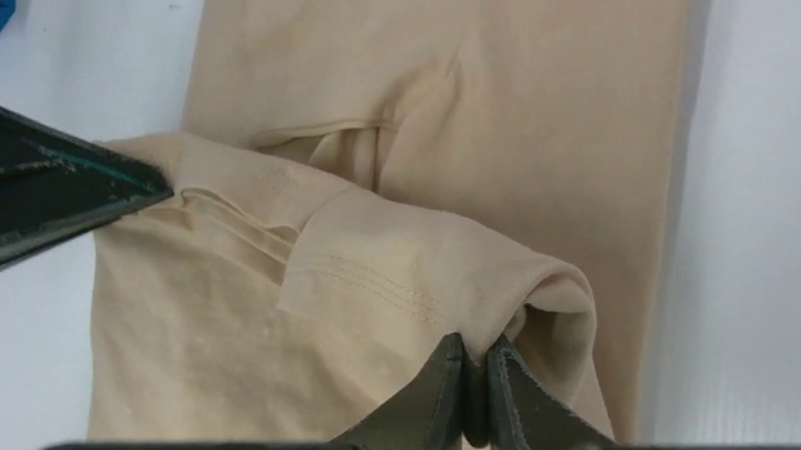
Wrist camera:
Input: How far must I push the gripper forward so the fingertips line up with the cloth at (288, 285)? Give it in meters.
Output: 0.039 meters.
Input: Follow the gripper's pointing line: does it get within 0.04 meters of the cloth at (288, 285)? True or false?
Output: False.
